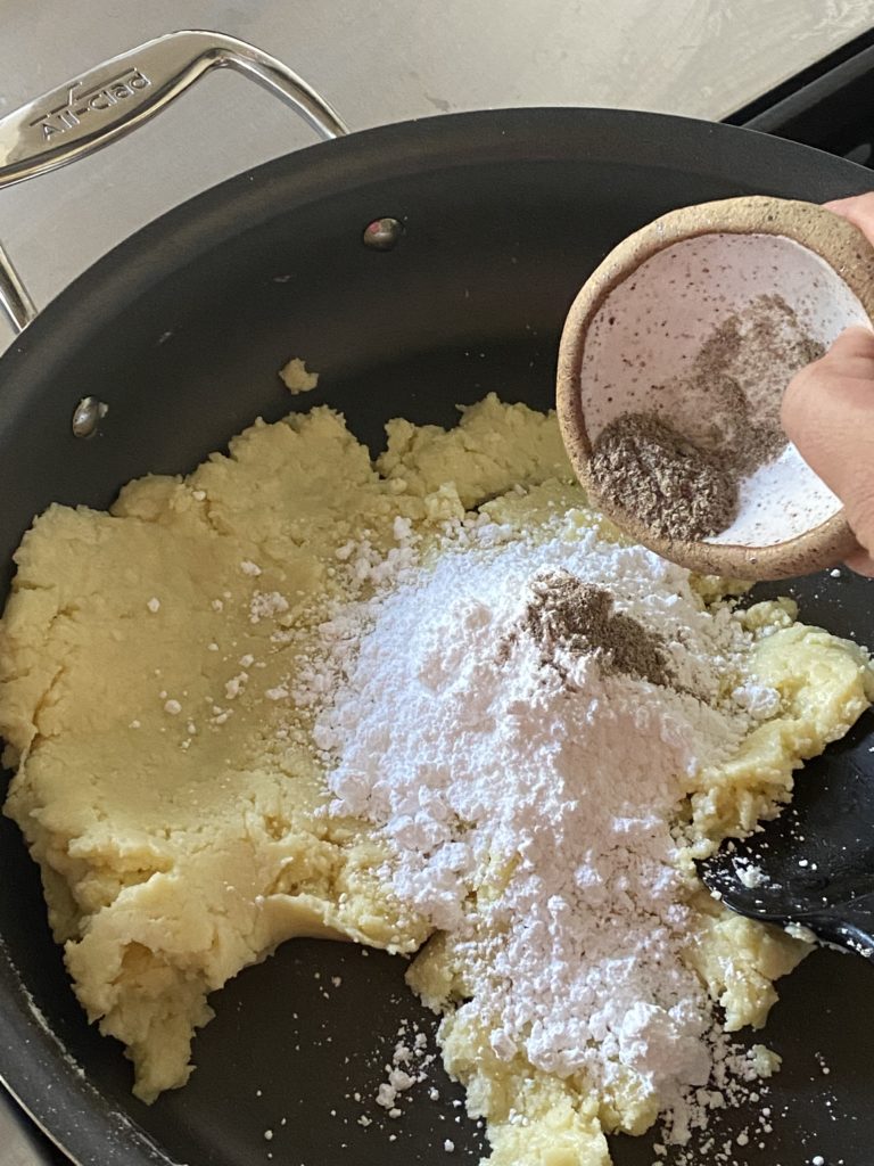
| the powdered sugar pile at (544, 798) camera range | 43 cm |
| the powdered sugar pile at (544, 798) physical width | 10 cm |
